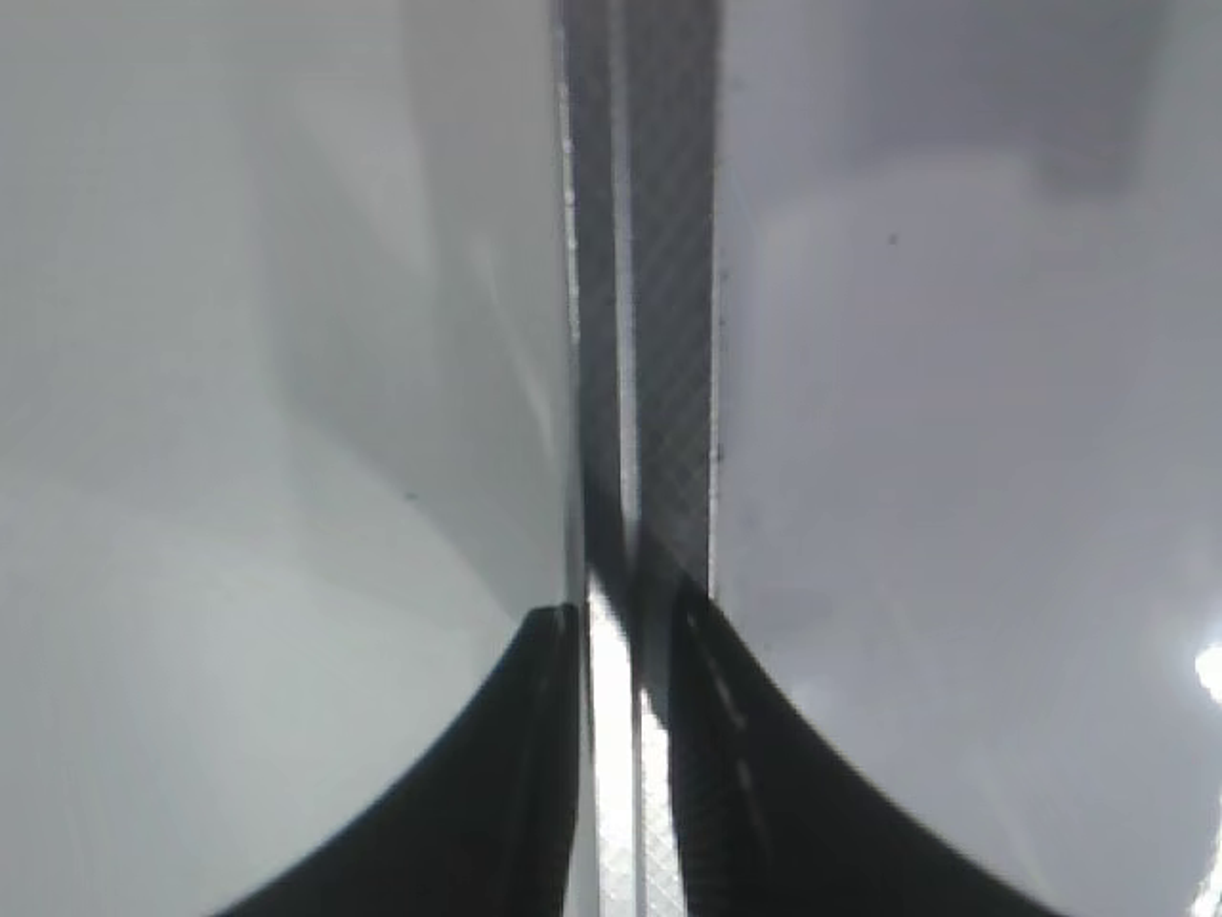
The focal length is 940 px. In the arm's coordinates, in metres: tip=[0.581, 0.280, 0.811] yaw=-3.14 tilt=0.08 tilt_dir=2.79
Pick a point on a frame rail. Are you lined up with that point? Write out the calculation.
Frame rail: at (638, 285)
Where the gripper would land: (626, 659)
Gap right in the picture: about 0.001 m
Gap up in the picture: about 0.052 m
Picture right, in the arm's axes = (cos(yaw), sin(yaw)) = (cos(-3.14), sin(-3.14)) = (-1.000, -0.002)
Picture up, in the arm's axes = (-sin(yaw), cos(yaw)) = (0.002, -1.000)
Move = gap right * picture right + gap up * picture up = 0.001 * (-1.000, -0.002) + 0.052 * (0.002, -1.000) = (-0.001, -0.052) m
New position = tip + move = (0.581, 0.280) + (-0.001, -0.052) = (0.580, 0.228) m
Length of the move = sqrt((-0.001)^2 + (-0.052)^2) = 0.052 m
Lined up (within 0.02 m)? 0.052 >= 0.02, so no
